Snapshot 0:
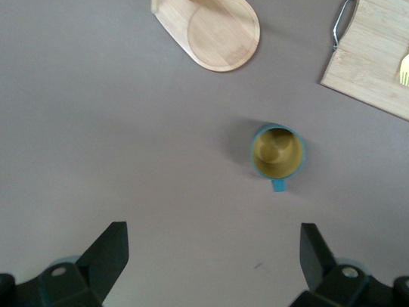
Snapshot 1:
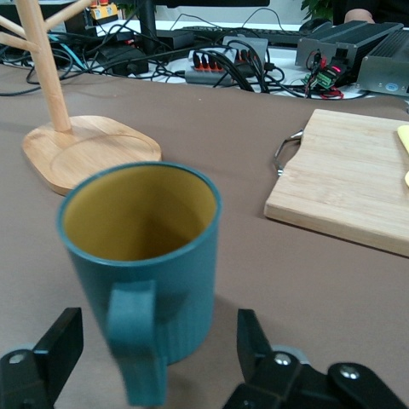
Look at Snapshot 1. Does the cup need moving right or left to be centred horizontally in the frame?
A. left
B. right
B
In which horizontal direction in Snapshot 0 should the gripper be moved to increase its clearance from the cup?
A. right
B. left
B
